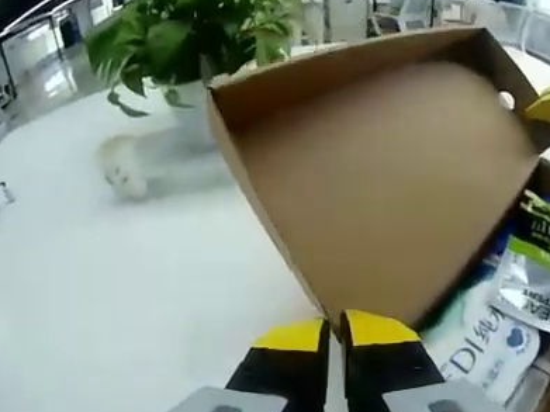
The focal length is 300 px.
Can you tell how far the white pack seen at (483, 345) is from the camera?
about 14.8 centimetres
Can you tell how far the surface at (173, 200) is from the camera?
about 40.8 centimetres
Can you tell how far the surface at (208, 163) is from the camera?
about 45.9 centimetres
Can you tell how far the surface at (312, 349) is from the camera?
about 8.8 centimetres
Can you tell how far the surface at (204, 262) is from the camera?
about 32.3 centimetres
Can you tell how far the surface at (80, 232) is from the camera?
about 38.9 centimetres
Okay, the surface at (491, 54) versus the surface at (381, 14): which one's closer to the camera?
the surface at (491, 54)
